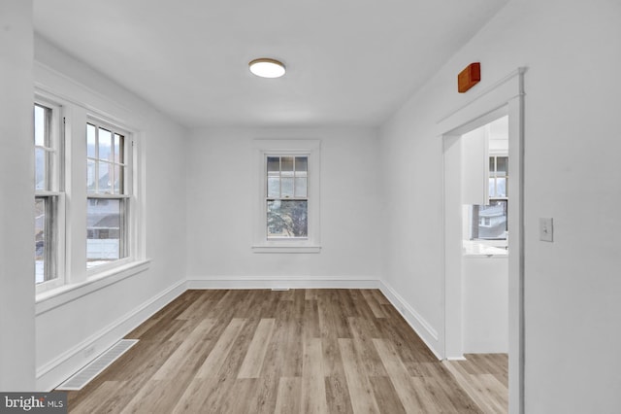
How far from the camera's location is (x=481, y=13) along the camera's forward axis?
6.32 feet

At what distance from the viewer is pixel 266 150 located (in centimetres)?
493

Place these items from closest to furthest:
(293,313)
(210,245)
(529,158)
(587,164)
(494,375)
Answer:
(587,164) → (529,158) → (494,375) → (293,313) → (210,245)

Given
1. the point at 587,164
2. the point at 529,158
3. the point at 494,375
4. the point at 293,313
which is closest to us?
the point at 587,164

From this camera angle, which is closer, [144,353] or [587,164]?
[587,164]

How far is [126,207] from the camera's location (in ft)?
11.4

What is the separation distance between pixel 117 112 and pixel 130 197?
37.3 inches

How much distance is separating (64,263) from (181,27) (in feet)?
6.77

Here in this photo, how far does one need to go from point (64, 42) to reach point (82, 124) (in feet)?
2.10

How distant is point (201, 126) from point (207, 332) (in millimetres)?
3113

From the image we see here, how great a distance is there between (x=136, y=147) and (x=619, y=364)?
4.17m

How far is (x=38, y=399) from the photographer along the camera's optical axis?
1.22 m

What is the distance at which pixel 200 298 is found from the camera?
440cm

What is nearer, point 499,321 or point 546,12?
point 546,12

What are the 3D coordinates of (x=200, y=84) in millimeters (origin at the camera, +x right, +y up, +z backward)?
(-1108, 1235, -3094)

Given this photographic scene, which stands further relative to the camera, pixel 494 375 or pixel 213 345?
pixel 213 345

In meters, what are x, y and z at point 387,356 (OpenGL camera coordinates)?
(0.69, -1.33, -2.74)

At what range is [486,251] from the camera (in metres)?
2.85

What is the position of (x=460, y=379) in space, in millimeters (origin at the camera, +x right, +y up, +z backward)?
(1168, -1342, -2395)

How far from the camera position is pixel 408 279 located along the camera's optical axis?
3643 mm

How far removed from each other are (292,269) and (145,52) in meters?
3.50

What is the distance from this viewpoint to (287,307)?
13.2ft

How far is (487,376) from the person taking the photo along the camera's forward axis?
244cm
